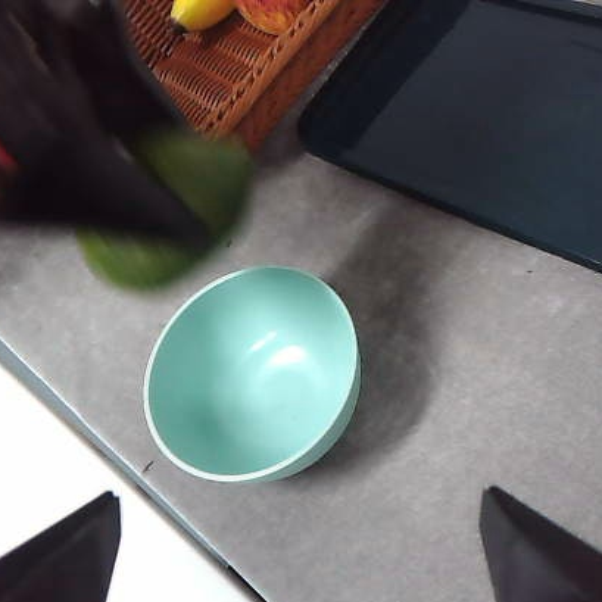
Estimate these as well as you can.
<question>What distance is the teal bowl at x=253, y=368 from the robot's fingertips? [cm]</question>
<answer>28 centimetres</answer>
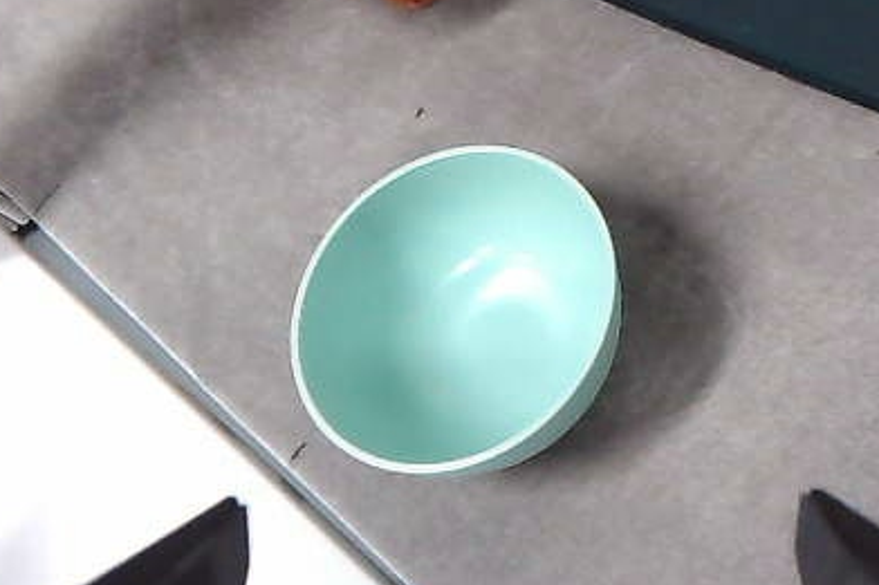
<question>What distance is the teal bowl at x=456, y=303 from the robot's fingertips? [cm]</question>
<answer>28 centimetres</answer>
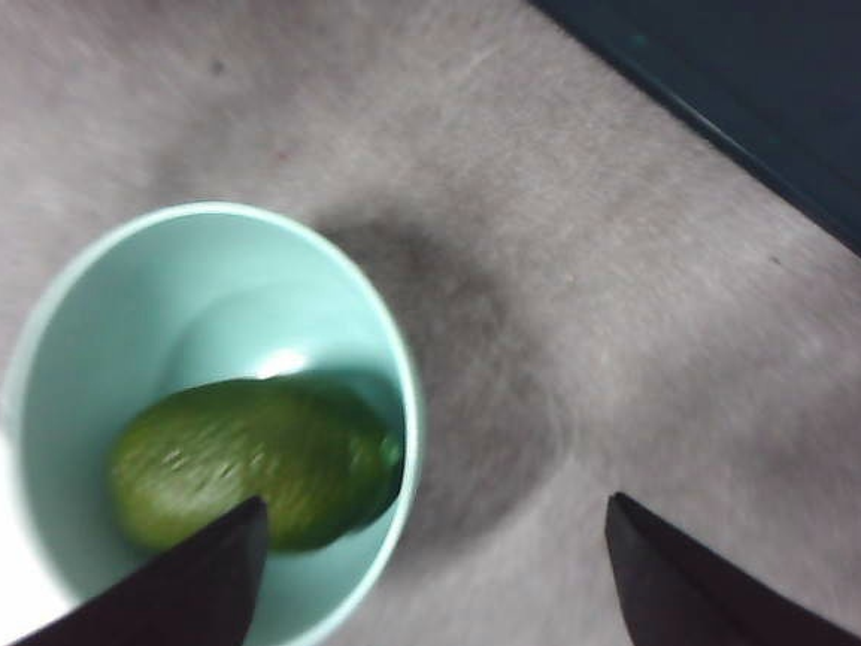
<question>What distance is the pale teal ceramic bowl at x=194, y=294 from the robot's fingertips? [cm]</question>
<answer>13 centimetres</answer>
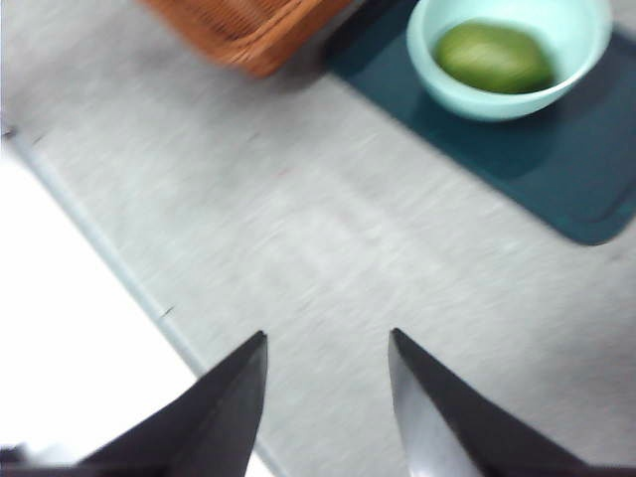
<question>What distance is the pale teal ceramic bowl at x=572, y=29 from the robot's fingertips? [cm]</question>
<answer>30 centimetres</answer>
